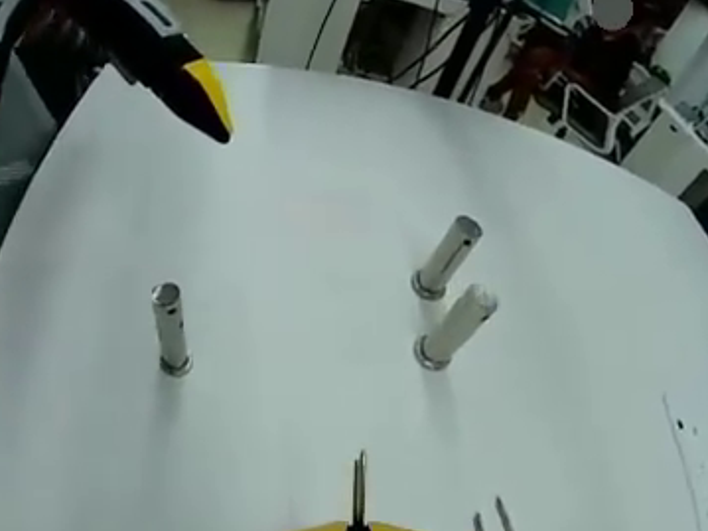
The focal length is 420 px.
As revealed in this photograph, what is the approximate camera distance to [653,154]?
2550 millimetres

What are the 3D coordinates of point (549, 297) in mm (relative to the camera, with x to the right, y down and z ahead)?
(174, 23, 346)

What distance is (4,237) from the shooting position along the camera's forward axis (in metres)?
0.25

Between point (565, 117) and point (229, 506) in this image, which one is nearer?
point (229, 506)

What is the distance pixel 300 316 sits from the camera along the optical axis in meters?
0.25

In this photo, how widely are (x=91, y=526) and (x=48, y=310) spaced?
0.432 ft

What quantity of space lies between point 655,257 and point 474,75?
148.8 cm

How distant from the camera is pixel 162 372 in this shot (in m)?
0.20

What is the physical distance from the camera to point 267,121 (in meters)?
0.39

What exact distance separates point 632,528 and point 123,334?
38.2 centimetres

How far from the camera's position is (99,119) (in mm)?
334

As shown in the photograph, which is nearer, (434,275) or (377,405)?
(377,405)

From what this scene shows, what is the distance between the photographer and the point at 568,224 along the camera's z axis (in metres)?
0.45

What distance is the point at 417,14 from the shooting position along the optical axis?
1.89 meters

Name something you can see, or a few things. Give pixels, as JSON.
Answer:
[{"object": "thin cotter pin", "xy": [359, 486]}]

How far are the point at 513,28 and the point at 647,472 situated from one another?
6.762 feet

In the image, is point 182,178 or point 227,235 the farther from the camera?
point 182,178

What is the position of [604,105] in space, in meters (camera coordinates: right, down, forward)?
(1.249, -0.864, 1.738)
